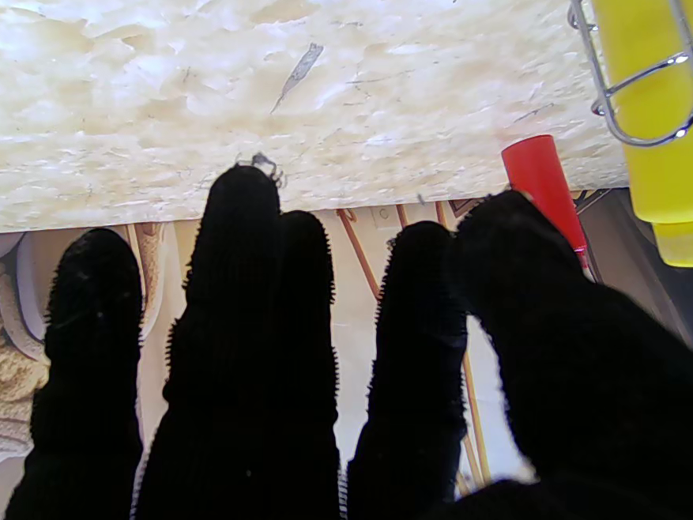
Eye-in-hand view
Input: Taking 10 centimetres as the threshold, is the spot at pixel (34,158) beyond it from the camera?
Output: yes
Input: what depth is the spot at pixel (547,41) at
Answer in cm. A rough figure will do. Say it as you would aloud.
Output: twenty-seven centimetres
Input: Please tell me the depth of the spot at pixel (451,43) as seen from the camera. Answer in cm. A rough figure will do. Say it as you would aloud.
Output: twenty-four centimetres
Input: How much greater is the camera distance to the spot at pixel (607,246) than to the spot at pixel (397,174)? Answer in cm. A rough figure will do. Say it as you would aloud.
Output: thirty centimetres
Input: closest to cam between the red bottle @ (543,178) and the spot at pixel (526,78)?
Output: the spot at pixel (526,78)
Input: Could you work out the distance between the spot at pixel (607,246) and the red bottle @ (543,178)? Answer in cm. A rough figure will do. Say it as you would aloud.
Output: forty-one centimetres
